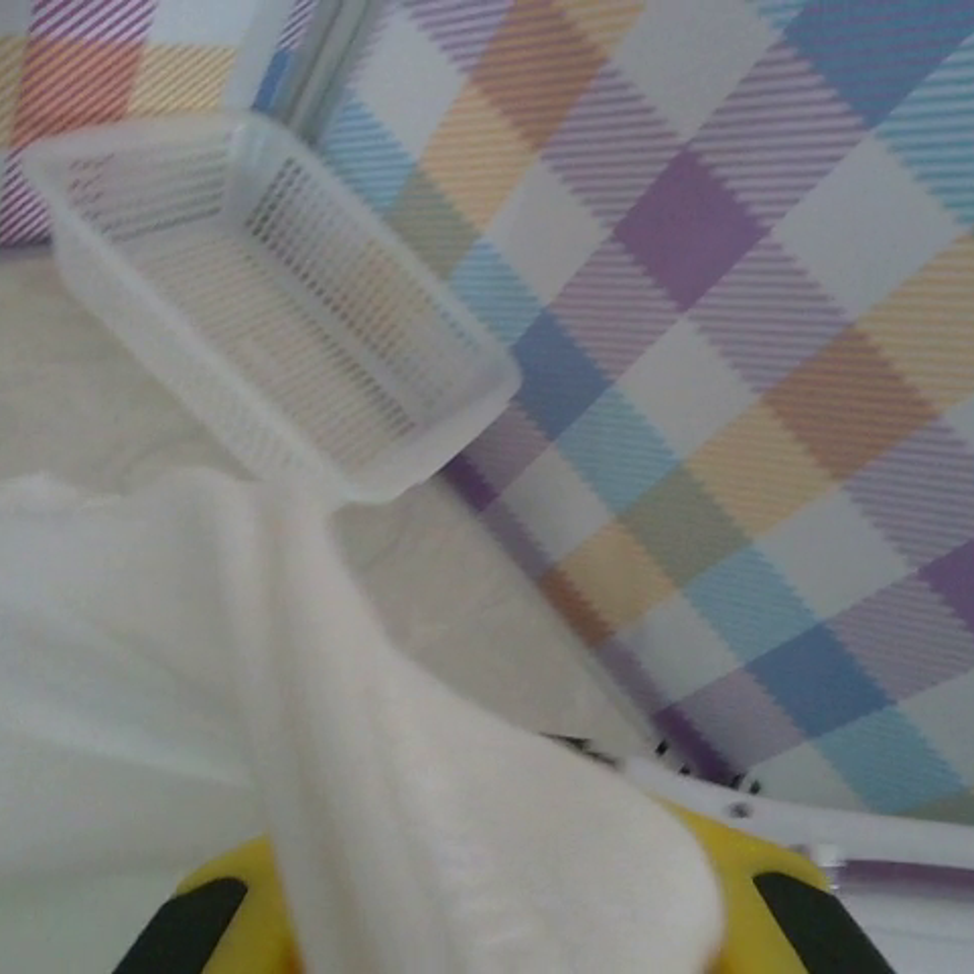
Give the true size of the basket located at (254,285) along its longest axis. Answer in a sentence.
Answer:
A ruler laid along the basket located at (254,285) would read about 35.4 centimetres.
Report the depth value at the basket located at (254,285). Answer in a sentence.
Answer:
The basket located at (254,285) has a depth from the camera of 72.3 centimetres.
